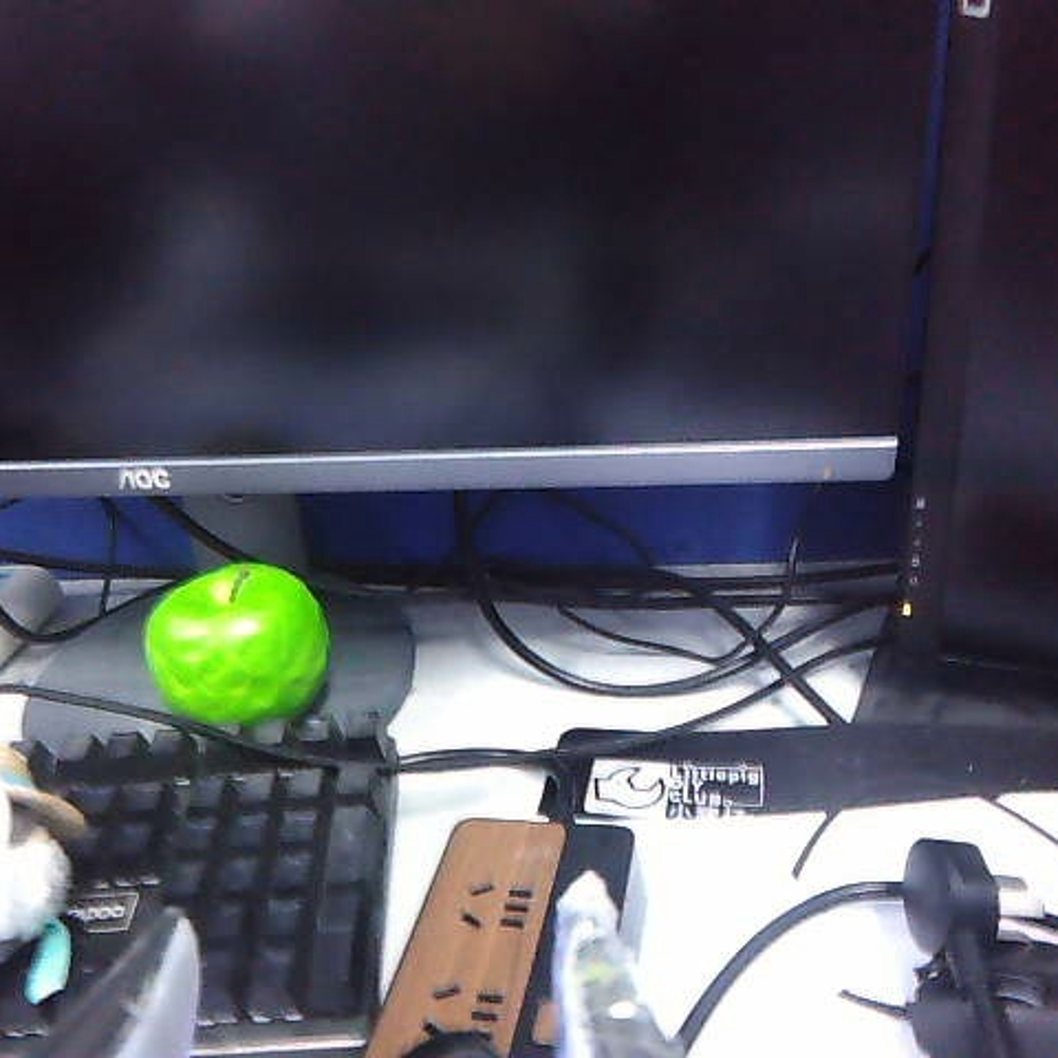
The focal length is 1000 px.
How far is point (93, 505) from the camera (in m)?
0.62
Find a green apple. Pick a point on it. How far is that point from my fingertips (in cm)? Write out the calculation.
Where the fingertips would meet: at (373, 915), depth ~ 9.6 cm
Green apple: at (236, 640), depth ~ 43.1 cm
Ahead = object depth - fingertip depth = 43.1 - 9.6 = 33.5 cm
Right of the fingertips ~ -9.0 cm
Down from the fingertips ~ 1.2 cm
Distance = sqrt(ahead**2 + right**2 + down**2) = sqrt(33.5**2 + (-9.0)**2 + 1.2**2) = 34.7 cm
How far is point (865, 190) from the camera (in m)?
0.36
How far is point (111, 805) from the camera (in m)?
0.39
